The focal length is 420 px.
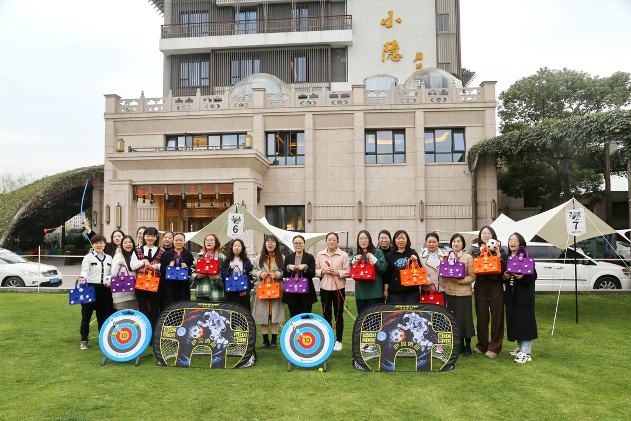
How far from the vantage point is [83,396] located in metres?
4.67

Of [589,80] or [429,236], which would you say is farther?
[589,80]

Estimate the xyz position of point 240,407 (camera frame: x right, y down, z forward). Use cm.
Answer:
(-79, 206, 439)

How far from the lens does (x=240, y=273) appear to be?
257 inches

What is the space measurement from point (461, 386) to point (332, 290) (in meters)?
2.30

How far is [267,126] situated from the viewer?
22.8 meters

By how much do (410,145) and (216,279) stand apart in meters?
17.7

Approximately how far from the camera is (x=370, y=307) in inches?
222

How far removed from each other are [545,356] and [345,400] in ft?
12.0

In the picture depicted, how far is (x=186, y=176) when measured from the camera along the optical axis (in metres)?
20.2

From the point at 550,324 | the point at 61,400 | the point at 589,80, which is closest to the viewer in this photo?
the point at 61,400

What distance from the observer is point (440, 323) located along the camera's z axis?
18.2 ft

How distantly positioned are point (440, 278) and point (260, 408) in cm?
345

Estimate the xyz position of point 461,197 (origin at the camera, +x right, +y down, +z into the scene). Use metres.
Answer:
(7.69, -0.69, 22.03)

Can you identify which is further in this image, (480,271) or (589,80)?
(589,80)

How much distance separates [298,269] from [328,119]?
17429 millimetres

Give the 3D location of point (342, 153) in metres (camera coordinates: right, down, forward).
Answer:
(1.43, -3.06, 22.52)

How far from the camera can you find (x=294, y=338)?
5574 mm

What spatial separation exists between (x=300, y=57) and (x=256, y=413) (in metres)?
30.0

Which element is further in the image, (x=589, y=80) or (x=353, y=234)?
(x=589, y=80)

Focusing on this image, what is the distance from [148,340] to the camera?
580 cm

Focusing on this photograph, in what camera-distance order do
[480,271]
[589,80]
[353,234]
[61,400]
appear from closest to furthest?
[61,400] → [480,271] → [353,234] → [589,80]

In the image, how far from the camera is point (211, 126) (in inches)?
901
